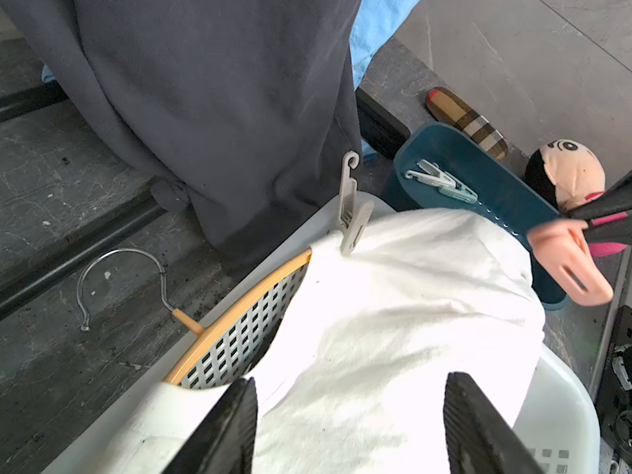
- Tell me how far into the scene the clipped clothespin at (353, 214) sits, measured from the camera. [metres] Reply in plain English.
- I'd estimate 0.285 m.
